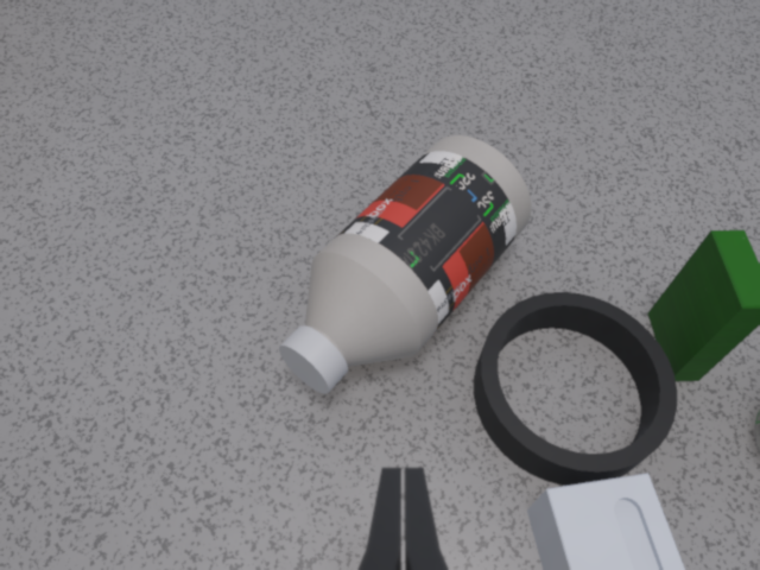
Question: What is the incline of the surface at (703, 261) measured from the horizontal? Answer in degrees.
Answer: 90

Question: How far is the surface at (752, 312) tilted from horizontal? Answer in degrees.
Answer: 88

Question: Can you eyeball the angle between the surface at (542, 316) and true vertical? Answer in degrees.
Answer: 0

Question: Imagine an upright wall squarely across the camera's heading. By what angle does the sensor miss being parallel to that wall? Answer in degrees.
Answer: 57

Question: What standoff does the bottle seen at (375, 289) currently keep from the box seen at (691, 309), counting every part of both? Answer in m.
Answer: 0.077

